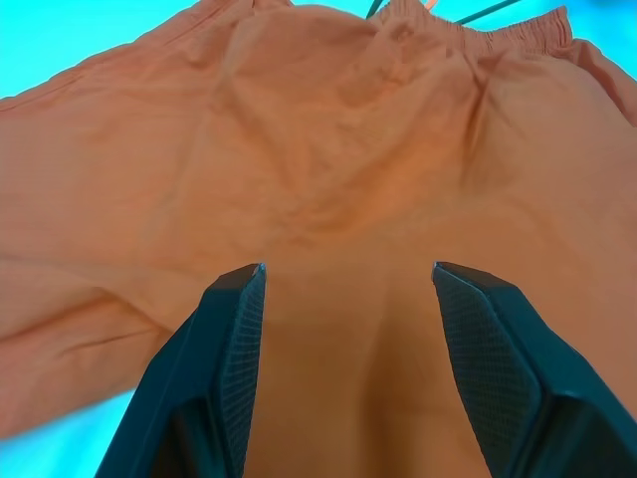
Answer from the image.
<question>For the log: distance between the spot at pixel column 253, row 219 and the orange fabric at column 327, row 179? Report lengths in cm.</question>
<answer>about 4.1 centimetres</answer>
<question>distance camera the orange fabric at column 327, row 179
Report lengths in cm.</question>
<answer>about 19.3 centimetres</answer>
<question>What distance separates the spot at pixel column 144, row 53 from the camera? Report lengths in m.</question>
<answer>about 0.278 metres</answer>
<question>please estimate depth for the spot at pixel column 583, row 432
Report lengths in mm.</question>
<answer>about 58 millimetres</answer>
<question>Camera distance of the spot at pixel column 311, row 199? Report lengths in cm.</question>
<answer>about 18.8 centimetres</answer>
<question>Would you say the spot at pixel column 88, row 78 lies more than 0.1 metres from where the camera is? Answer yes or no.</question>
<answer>yes</answer>
